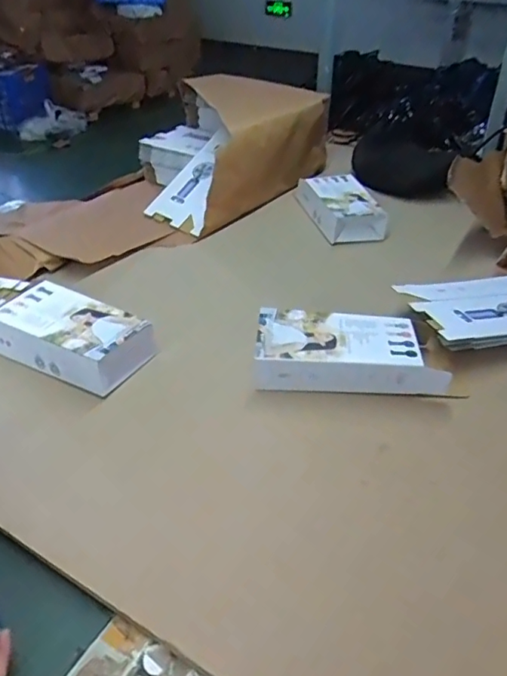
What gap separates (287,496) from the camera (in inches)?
21.72

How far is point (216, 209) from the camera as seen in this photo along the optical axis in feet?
3.099

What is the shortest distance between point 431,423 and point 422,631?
0.688 ft

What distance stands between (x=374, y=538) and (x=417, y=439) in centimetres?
11.7

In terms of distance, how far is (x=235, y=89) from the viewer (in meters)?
1.080

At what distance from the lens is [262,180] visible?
103.4 centimetres

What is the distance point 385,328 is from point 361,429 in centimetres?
13.7

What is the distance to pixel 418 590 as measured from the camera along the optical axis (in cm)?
51.0

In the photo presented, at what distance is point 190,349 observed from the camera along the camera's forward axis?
614mm

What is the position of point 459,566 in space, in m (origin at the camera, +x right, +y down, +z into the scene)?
(0.196, 0.217, 0.496)

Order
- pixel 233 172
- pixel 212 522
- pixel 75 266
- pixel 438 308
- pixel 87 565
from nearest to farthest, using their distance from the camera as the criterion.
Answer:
pixel 87 565 < pixel 212 522 < pixel 438 308 < pixel 75 266 < pixel 233 172

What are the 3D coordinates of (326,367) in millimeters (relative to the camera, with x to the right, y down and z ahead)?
(82, 34, 589)

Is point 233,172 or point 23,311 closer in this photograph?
point 23,311

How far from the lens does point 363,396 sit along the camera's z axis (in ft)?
1.993

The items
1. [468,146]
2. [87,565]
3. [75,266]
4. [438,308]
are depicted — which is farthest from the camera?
[468,146]

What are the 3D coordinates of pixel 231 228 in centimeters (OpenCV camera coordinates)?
(-4.5, -22.7, 109.0)

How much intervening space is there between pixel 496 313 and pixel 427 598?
14.97 inches

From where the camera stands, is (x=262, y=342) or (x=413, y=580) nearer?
(x=413, y=580)

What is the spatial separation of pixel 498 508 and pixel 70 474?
0.441 m

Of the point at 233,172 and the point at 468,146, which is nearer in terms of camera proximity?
the point at 233,172

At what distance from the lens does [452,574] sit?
1.638 feet

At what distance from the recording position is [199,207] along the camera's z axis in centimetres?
94.6

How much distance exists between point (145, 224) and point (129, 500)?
570 mm
